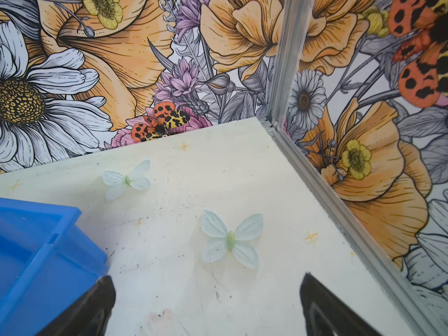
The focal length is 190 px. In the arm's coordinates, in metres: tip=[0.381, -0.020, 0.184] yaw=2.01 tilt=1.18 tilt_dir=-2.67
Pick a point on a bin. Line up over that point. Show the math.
Bin: pixel (1, 255)
Spot straight below the gripper: (219, 322)
Error right in the image: about -0.294 m
Error up in the image: about 0.072 m
Image right, in the arm's axes = (cos(yaw), sin(yaw)) = (cos(2.01), sin(2.01)) = (-0.425, 0.905)
Image up, in the arm's axes = (-sin(yaw), cos(yaw)) = (-0.905, -0.425)
Move = error right * image right + error up * image up = -0.294 * (-0.425, 0.905) + 0.072 * (-0.905, -0.425) = (0.060, -0.297) m
Goal = tip + move = (0.381, -0.020) + (0.060, -0.297) = (0.441, -0.317) m
Distance to move = sqrt(0.060^2 + (-0.297)^2) = 0.303 m
Lined up before the move (within 0.02 m)? 0.303 >= 0.02, so no
